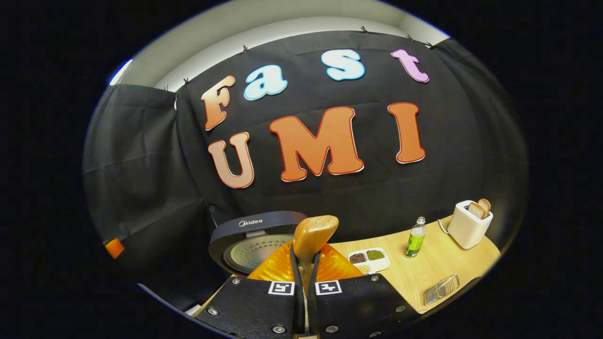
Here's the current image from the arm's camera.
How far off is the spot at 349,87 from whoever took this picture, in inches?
About 20.6 in.

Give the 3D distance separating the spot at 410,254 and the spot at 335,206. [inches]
About 16.5 in, straight-line.

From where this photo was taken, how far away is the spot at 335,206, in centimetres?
Approximately 65.6 cm.

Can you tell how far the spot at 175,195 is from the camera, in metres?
Somewhere near 0.647 m.

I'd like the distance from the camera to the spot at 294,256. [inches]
Approximately 4.0 in.

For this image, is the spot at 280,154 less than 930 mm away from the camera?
Yes

